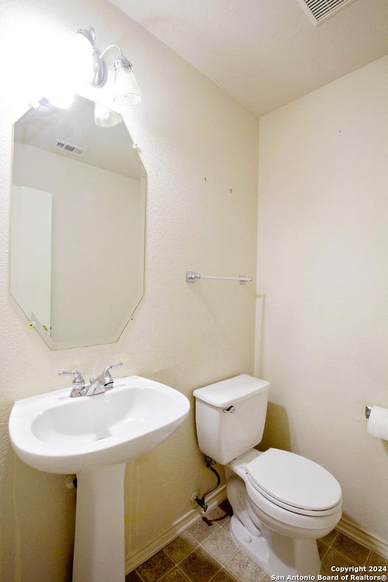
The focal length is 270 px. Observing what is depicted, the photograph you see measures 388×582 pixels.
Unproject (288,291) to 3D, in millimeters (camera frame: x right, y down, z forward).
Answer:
(604, 2, 1736)

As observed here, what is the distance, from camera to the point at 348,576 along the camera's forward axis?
1215 mm

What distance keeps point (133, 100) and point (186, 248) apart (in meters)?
0.67

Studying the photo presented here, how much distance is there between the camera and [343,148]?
1.52 m

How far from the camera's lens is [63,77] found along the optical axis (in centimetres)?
101

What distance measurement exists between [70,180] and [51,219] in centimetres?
18

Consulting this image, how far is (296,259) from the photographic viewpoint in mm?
1704

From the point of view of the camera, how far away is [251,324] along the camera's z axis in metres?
1.88

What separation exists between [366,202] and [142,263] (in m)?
1.20

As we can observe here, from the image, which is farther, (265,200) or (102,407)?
(265,200)

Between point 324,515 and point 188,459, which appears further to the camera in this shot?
point 188,459

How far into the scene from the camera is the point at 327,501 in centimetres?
108

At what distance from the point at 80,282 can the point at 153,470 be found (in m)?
0.94

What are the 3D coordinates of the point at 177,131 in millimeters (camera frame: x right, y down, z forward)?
(-82, -819, 1397)

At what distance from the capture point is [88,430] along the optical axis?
1.00 meters

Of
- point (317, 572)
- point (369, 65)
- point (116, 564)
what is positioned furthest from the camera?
point (369, 65)

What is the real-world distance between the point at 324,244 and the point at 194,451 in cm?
138

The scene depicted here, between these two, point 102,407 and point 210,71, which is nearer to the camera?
point 102,407

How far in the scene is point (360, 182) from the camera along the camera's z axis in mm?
1452

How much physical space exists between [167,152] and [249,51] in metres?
0.66

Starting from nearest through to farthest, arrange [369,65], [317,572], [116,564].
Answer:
[116,564]
[317,572]
[369,65]

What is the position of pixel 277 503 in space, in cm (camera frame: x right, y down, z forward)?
(34, 85, 109)

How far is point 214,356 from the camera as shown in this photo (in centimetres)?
162
